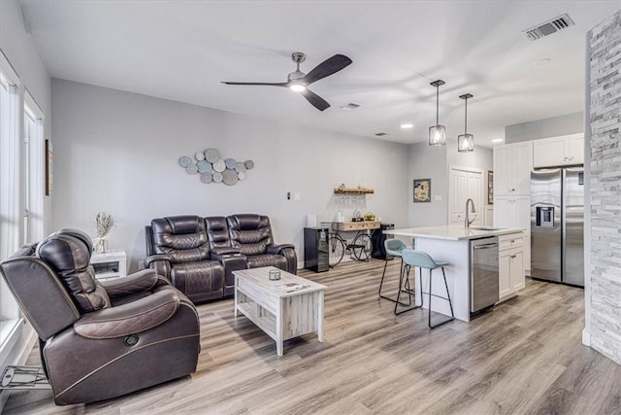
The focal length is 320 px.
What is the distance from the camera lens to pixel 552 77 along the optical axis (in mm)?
3762

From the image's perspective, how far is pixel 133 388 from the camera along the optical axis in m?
2.03

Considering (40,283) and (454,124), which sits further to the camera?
(454,124)

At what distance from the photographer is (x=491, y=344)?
2799mm

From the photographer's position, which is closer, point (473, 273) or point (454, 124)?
point (473, 273)

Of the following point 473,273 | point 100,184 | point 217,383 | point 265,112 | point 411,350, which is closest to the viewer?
point 217,383

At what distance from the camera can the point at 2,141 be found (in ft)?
7.91

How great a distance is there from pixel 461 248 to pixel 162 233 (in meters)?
3.64

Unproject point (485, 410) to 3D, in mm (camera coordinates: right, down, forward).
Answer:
(1059, 1226, 1921)

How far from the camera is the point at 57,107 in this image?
3881mm

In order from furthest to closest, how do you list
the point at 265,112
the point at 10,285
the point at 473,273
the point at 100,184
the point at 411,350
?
the point at 265,112 > the point at 100,184 > the point at 473,273 > the point at 411,350 > the point at 10,285

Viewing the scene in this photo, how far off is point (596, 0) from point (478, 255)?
2288 millimetres

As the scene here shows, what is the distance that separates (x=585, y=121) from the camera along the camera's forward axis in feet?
9.14

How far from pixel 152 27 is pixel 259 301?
258cm

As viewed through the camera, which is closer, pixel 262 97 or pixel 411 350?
pixel 411 350

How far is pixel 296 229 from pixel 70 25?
13.9 ft

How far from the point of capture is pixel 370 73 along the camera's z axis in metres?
3.64

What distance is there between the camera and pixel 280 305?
2.61 metres

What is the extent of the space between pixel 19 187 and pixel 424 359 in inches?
136

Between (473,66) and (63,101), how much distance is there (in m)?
4.84

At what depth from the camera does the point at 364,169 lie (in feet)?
23.2

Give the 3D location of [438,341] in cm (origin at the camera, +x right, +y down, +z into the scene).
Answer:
(115, 121, 286)

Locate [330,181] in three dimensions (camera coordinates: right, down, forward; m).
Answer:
(0.41, -0.54, 6.52)
